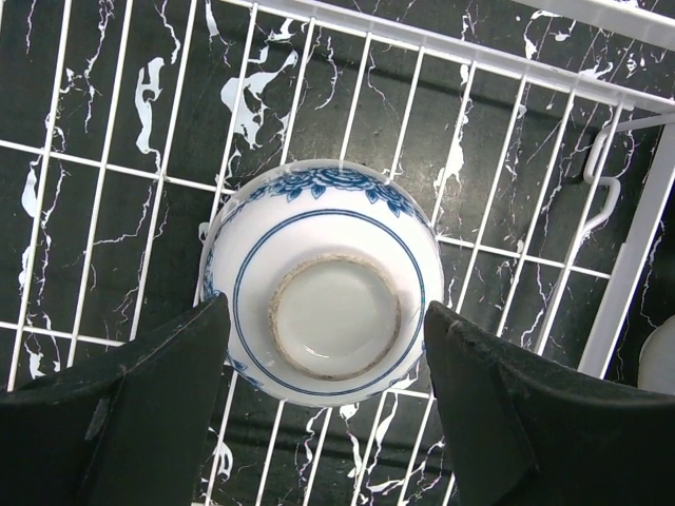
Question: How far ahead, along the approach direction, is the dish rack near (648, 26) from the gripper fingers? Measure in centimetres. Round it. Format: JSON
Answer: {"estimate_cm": 7}

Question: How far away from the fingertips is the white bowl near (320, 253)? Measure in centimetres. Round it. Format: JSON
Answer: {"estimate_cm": 2}

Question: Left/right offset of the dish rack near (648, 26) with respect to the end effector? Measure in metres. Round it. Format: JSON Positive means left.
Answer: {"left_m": -0.11}

